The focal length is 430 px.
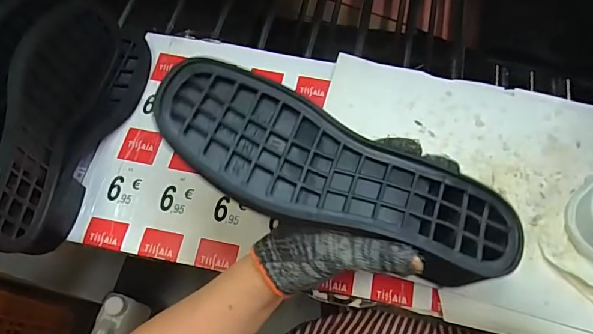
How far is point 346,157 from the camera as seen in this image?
0.329 meters

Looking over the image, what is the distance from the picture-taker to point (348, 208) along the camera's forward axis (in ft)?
1.010

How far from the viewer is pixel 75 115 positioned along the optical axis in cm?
44.2

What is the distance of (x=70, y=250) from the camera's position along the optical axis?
0.769 m

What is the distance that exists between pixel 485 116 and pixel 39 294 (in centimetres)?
98.0

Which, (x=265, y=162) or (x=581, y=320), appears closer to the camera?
(x=265, y=162)

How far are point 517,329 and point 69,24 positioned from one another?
20.32 inches

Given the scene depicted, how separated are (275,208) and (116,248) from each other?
0.654 feet

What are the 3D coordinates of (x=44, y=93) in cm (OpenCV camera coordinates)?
(-22.9, -6.7, 39.1)

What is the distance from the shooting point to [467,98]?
0.489 meters

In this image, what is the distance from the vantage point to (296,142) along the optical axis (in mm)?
336

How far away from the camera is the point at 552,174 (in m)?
0.458

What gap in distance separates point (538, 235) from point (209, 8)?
0.500 m

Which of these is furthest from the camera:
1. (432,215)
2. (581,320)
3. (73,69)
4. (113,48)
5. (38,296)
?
(38,296)

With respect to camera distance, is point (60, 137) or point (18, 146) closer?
point (18, 146)

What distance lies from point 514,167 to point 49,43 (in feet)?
1.585

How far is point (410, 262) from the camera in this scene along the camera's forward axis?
27.6cm

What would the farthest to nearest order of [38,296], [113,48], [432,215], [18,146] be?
1. [38,296]
2. [113,48]
3. [18,146]
4. [432,215]

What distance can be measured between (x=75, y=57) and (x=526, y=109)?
0.487 metres

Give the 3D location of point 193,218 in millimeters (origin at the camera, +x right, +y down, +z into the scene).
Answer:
(-102, 51, 430)

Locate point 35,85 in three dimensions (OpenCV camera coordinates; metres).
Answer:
(-0.228, -0.072, 0.378)

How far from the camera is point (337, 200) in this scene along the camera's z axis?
0.312 m

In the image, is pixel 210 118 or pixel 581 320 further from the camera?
pixel 581 320
